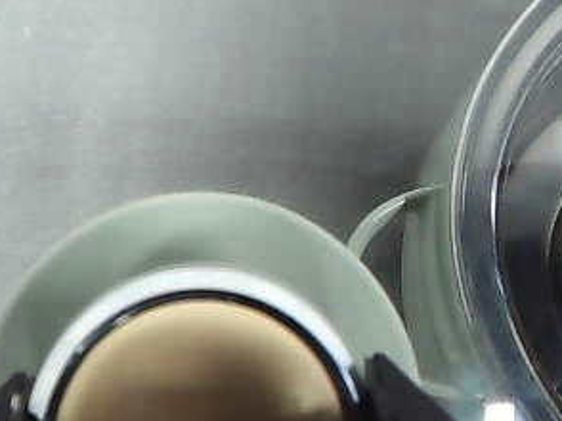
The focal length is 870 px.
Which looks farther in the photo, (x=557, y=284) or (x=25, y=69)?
(x=25, y=69)

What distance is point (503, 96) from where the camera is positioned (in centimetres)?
30.6

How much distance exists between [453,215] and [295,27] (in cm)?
20.6

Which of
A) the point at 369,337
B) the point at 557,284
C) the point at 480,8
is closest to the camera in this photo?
the point at 369,337

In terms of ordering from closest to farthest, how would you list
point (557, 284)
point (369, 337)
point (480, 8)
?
1. point (369, 337)
2. point (557, 284)
3. point (480, 8)

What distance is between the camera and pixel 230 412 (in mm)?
109

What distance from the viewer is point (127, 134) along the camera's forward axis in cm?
45.7

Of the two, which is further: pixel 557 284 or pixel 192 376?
pixel 557 284

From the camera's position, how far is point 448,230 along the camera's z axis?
29.4 centimetres

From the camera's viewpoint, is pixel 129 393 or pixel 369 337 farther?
pixel 369 337

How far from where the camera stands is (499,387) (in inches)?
11.07

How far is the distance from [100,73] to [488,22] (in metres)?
0.209

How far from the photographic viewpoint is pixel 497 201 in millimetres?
302

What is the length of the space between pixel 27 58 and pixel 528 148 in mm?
269

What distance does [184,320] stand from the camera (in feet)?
0.362

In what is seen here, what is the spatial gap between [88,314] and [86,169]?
0.353 m

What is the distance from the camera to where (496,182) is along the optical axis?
30.7 cm

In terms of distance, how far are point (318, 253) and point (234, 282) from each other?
28 millimetres

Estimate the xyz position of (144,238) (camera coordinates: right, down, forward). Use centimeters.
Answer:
(-2.0, 0.4, 12.8)

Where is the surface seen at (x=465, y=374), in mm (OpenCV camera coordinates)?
(59, 52, 287)

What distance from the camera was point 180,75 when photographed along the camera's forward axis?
1.523 feet

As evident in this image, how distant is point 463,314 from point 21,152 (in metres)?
0.270

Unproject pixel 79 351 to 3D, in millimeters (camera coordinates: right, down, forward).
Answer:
(-26, 18, 109)
